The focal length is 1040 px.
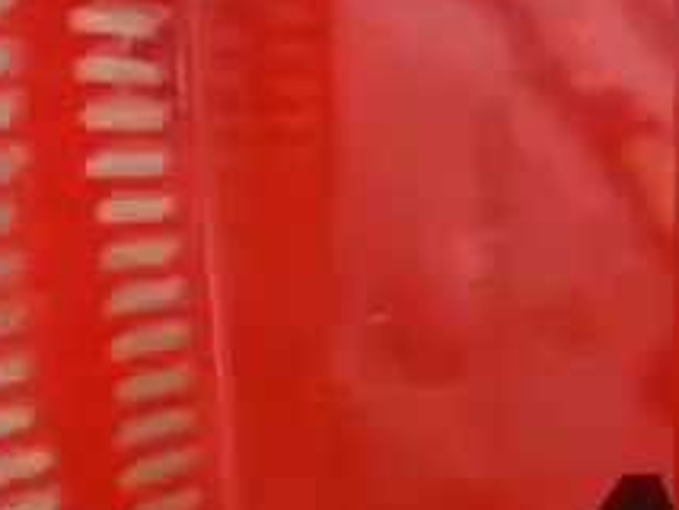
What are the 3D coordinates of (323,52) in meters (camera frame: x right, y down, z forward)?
(-0.002, -0.033, 0.179)

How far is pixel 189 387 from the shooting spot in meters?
0.186

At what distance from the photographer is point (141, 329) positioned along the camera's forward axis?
0.179 m

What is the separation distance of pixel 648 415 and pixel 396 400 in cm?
4.4

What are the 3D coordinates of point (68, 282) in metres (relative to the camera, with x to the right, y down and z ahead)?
(-0.039, 0.005, 0.168)

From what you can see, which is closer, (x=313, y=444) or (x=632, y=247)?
(x=632, y=247)

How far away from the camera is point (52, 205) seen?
0.546 feet

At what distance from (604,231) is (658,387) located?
27 mm

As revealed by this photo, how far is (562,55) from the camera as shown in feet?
0.530

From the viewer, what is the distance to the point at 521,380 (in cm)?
16.9

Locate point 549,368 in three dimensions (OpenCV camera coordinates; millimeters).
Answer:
(34, 18, 166)

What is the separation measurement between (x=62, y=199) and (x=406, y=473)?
0.226 feet

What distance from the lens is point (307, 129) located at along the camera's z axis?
0.182 metres

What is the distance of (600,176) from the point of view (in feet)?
0.527

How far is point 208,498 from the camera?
188 mm

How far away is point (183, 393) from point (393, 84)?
6.3 cm

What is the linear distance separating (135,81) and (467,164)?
5.5cm

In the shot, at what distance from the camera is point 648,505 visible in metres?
0.090
